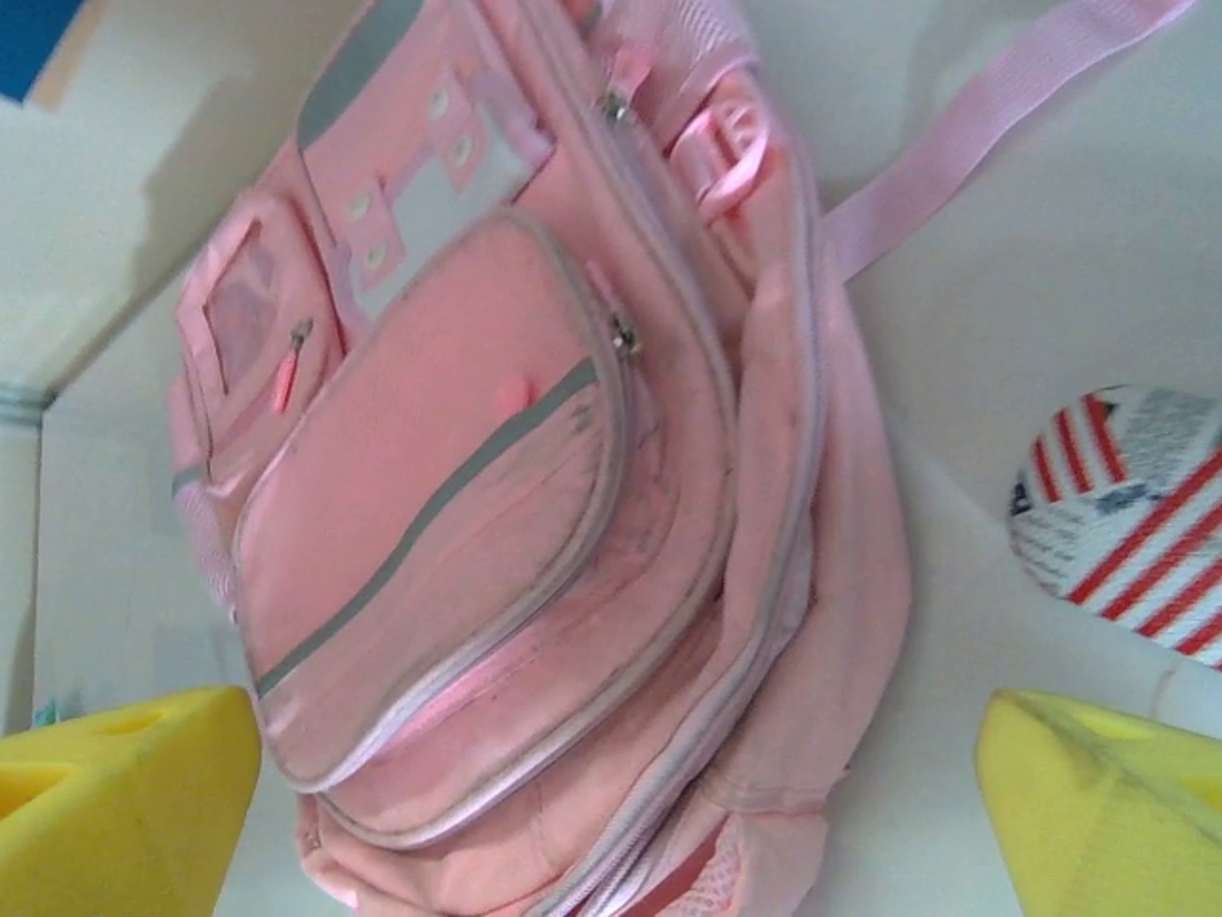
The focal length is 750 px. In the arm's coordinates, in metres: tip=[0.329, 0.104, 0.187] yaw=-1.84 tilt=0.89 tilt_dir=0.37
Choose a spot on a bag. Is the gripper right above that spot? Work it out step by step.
Bag: at (537, 497)
Going straight down, the gripper lands at: (944, 662)
Gap right in the picture ≈ -0.084 m
Gap up in the picture ≈ 0.045 m
Picture right, in the arm's axes = (cos(yaw), sin(yaw)) = (cos(-1.84), sin(-1.84)) = (-0.266, -0.964)
Picture up, in the arm's axes = (-sin(yaw), cos(yaw)) = (0.964, -0.266)
Move = gap right × picture right + gap up × picture up = -0.084 × (-0.266, -0.964) + 0.045 × (0.964, -0.266) = (0.066, 0.069) m
Goal = tip + move = (0.329, 0.104) + (0.066, 0.069) = (0.395, 0.173) m
Distance to move = √(0.066² + 0.069²) = 0.095 m
Lined up (within 0.02 m)? 0.095 ≥ 0.02, so no
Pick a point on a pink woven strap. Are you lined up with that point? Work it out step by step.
Pink woven strap: at (1075, 37)
Going straight down, the gripper lands at: (944, 662)
Gap right in the picture ≈ 0.055 m
Gap up in the picture ≈ 0.189 m
Picture right, in the arm's axes = (cos(yaw), sin(yaw)) = (cos(-1.84), sin(-1.84)) = (-0.266, -0.964)
Picture up, in the arm's axes = (-sin(yaw), cos(yaw)) = (0.964, -0.266)
Move = gap right × picture right + gap up × picture up = 0.055 × (-0.266, -0.964) + 0.189 × (0.964, -0.266) = (0.168, -0.103) m
Goal = tip + move = (0.329, 0.104) + (0.168, -0.103) = (0.497, 0.001) m
Distance to move = √(0.168² + (-0.103)²) = 0.197 m
Lined up (within 0.02 m)? 0.197 ≥ 0.02, so no
